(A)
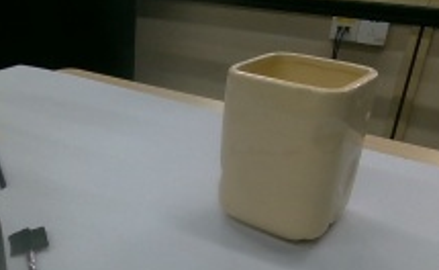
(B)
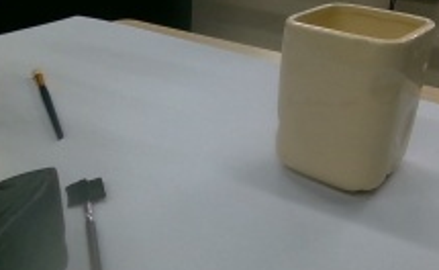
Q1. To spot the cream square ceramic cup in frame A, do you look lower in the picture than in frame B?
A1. Yes

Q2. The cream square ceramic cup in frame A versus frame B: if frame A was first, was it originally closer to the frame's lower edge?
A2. Yes

